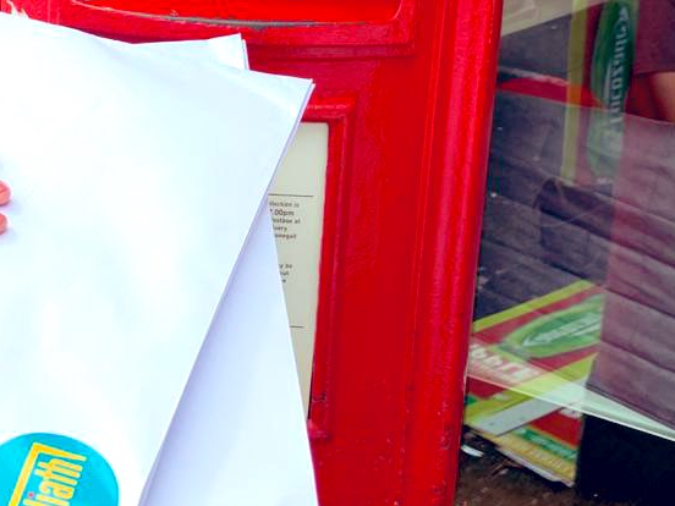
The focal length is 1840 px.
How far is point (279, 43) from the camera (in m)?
1.265
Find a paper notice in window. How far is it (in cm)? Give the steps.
Location: (302, 237)
Opposite edges: (302, 122), (305, 410)
Apparent size = sqrt((305 - 302)^2 + (410 - 122)^2) = 288 px
Real size: about 20.5 cm
Distance = focal length * real size / apparent size = 1840 * 20.5 / 288 = 131.0 cm
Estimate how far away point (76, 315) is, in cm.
105.4
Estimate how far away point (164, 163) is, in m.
1.139
